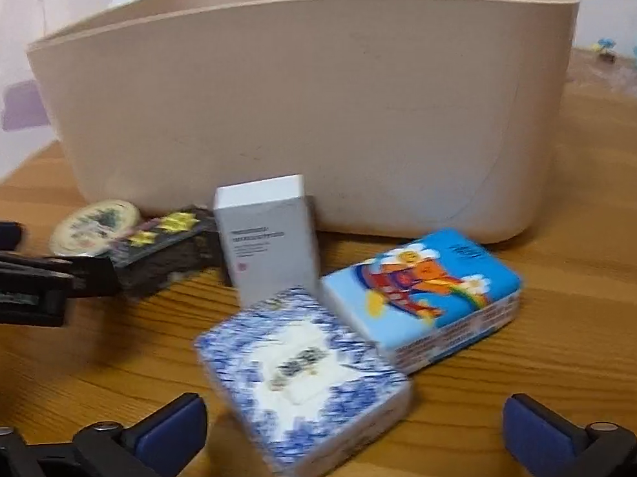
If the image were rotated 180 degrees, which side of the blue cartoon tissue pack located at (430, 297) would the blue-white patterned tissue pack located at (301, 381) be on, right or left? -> Right.
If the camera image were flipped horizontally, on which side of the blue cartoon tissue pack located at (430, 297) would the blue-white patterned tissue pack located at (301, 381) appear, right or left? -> Right.
